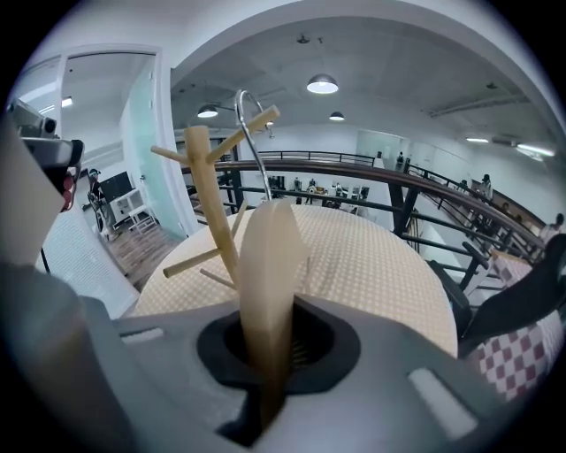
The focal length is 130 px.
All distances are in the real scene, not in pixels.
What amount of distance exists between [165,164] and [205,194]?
1.579 meters

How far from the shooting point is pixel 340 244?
463mm

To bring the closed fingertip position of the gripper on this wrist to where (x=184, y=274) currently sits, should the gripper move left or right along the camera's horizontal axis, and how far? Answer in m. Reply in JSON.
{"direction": "left", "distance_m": 0.326}

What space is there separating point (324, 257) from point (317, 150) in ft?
21.593

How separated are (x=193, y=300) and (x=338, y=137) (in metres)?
6.830

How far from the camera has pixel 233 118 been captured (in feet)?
12.445

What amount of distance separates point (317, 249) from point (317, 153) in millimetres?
6554

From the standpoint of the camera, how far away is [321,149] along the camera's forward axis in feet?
18.405

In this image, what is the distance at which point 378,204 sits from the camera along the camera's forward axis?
2.552 feet

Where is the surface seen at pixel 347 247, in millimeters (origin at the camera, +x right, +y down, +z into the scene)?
(227, 75, 449)

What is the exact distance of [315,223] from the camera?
603 millimetres

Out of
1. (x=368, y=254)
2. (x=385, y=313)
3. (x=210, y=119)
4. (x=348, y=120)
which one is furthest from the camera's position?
(x=348, y=120)

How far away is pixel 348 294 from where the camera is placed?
0.301 meters

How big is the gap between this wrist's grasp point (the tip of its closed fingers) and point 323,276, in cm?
29.0

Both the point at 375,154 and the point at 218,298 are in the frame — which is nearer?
the point at 218,298

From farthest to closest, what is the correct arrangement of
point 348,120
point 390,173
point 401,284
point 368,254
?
point 348,120, point 390,173, point 368,254, point 401,284

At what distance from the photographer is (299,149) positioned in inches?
233.60

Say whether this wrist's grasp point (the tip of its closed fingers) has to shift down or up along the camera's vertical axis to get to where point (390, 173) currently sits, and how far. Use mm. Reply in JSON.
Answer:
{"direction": "up", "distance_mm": 364}

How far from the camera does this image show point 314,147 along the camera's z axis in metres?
5.634

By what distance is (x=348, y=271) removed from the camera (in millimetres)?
361

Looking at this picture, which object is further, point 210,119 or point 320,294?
point 210,119

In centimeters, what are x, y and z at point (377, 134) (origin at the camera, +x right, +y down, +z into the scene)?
(411.6, -403.1, 448.6)

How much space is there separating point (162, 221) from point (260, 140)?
635.0 cm

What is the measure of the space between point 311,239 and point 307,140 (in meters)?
6.527

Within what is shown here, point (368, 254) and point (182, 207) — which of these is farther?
point (182, 207)

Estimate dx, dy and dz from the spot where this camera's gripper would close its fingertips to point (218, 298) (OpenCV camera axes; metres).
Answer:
(-0.169, 0.143, 0.209)

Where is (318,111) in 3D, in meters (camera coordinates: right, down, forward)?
(1.445, -4.762, 4.406)
